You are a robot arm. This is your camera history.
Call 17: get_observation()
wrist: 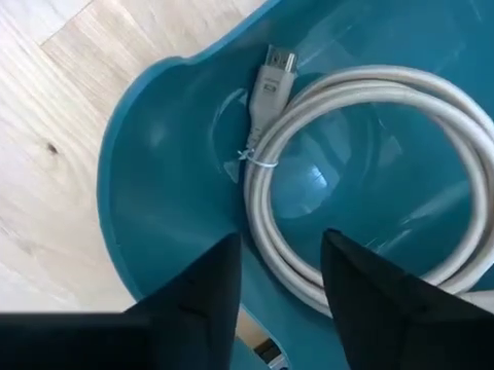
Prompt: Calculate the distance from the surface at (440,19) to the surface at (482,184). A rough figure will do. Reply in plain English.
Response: The vector from the surface at (440,19) to the surface at (482,184) has a length of 11 cm.

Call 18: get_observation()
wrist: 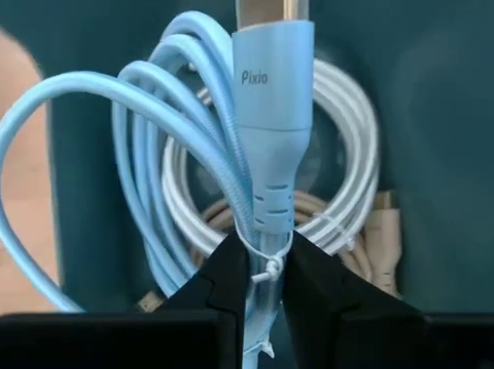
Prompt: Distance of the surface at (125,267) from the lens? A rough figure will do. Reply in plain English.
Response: From where the picture was taken, the surface at (125,267) is about 22 cm away.

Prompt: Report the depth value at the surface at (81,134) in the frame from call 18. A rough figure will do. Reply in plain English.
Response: From where the picture was taken, the surface at (81,134) in the frame from call 18 is about 20 cm away.

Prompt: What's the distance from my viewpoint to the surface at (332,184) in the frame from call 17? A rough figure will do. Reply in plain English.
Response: The distance between the lens and the surface at (332,184) in the frame from call 17 is 21 cm.

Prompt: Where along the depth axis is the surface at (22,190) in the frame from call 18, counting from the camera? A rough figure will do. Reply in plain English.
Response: The distance from the camera to the surface at (22,190) in the frame from call 18 comes out to 23 cm.

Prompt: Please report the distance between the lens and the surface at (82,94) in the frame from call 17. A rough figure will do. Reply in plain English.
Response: Relative to the camera, the surface at (82,94) in the frame from call 17 sits at a depth of 18 cm.

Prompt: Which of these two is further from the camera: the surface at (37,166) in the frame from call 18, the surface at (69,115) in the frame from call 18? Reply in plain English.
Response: Between the surface at (37,166) in the frame from call 18 and the surface at (69,115) in the frame from call 18, the object deeper in the scene is the surface at (37,166) in the frame from call 18.

